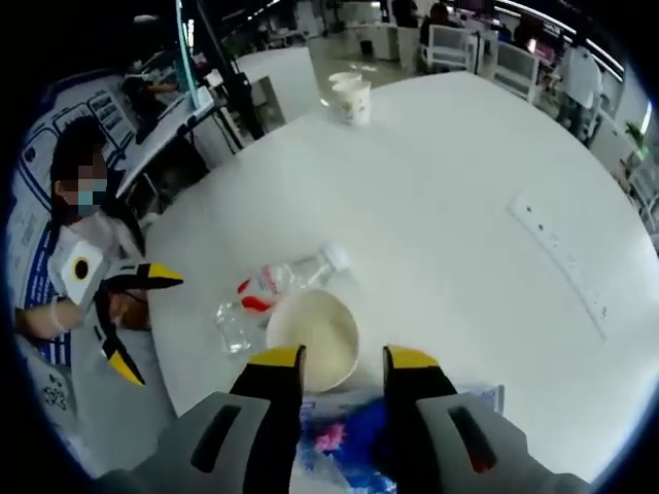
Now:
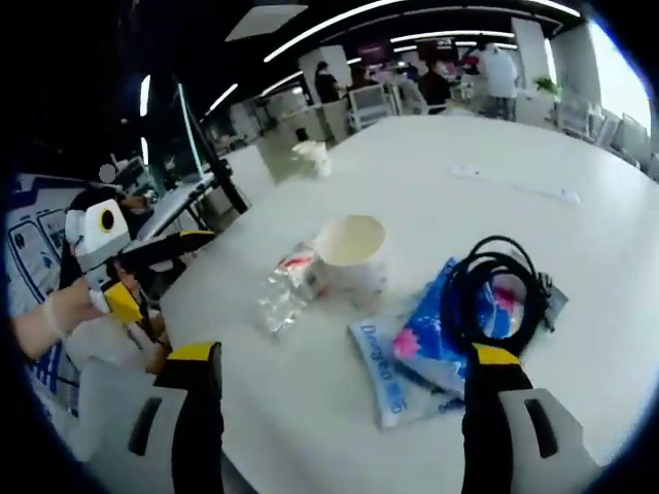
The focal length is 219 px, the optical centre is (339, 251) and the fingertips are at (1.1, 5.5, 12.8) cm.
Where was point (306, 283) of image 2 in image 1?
[261, 328]
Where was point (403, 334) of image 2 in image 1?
[335, 426]
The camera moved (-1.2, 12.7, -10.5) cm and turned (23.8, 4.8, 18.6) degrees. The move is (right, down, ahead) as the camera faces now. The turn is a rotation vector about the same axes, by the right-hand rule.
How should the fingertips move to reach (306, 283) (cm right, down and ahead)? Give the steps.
Same point in image 1: (261, 328)
Lens distortion: small
With the camera's turn undone = (261, 328) rotated by (-23.8, -4.8, -18.6) degrees = (268, 498)
Shift in y = 498 − 283 = 215 px
Pixels from centre = 498 − 251 = 247 px
Depth = (focal length × move down − pixels from centre × move ahead) / shift = (219 × 12.7 − 247 × (-10.5)) / 215 = (2781.3 − (-2593.5)) / 215 = 5374.8 / 215 = 25.0 cm
Right of the camera ≈ -3.9 cm
Down from the camera ≈ 3.8 cm
From the fingertips = (right, down, depth) − fingertips = (-3.9, 3.8, 25.0) − (1.1, 5.5, 12.8) = (-5.0, -1.7, 12.2) cm
Would the fingertips close on that exact spot? no
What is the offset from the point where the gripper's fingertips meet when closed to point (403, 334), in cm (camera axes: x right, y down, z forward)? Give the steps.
Same point in image 1: (335, 426)
Lens distortion: too large to triangulate
Estimated depth ≈ 18.0 cm
Right of the camera ≈ 5.7 cm
Down from the camera ≈ 7.5 cm
From the fingertips = (right, down, depth) − fingertips = (5.7, 7.5, 18.0) − (1.1, 5.5, 12.8) = (4.6, 2.0, 5.2) cm
Would the fingertips close on that exact spot? no
